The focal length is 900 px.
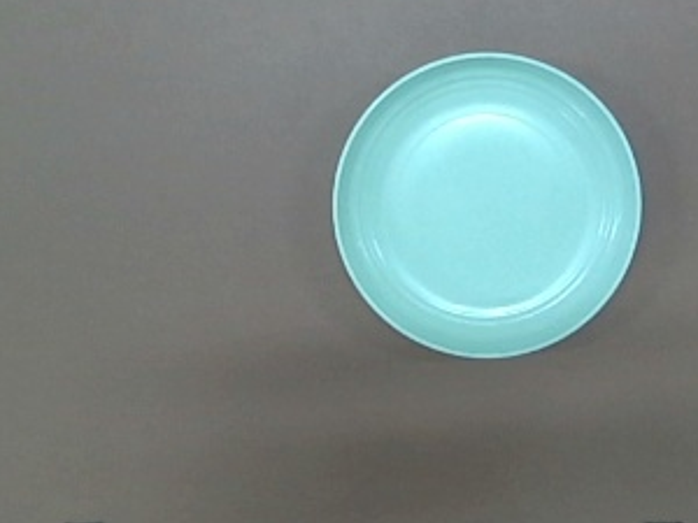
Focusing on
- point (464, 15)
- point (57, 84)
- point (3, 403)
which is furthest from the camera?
point (3, 403)

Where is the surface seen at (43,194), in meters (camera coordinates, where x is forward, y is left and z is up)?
(0.630, 0.206, 0.047)

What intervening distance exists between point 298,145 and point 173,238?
0.11 metres

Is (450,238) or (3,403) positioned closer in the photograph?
(450,238)

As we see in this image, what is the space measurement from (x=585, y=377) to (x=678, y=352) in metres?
0.07

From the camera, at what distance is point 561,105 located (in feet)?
1.86

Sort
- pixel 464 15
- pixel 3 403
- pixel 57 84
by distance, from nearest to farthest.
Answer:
pixel 464 15
pixel 57 84
pixel 3 403

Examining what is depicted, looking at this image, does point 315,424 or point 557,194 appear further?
point 315,424

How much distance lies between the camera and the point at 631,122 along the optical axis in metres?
0.58

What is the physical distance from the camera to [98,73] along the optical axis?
0.61 m

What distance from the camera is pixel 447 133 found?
0.58 metres

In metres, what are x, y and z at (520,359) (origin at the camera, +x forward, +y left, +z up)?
(0.610, -0.117, -0.066)

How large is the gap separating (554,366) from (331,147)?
8.31 inches

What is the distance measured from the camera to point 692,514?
61.3 cm

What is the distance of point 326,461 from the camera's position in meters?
0.64

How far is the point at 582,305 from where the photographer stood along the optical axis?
578 millimetres

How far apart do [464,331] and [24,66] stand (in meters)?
0.34

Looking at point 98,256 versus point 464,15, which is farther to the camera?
point 98,256

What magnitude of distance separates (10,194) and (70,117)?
0.07 metres

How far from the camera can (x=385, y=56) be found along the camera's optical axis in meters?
0.59

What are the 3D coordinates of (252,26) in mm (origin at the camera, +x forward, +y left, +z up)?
(596, 63, 156)

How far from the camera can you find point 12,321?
64.7 centimetres

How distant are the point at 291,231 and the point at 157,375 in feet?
0.45
